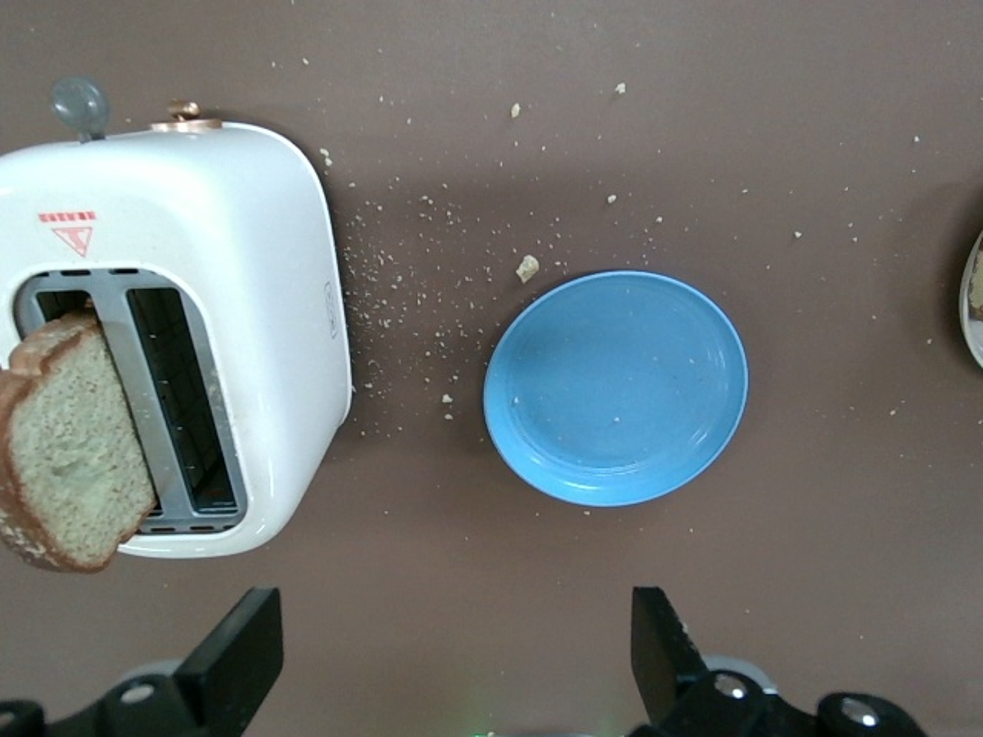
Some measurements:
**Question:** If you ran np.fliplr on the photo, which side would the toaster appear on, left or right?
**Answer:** right

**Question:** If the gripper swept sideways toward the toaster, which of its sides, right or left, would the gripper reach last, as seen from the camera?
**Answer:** left

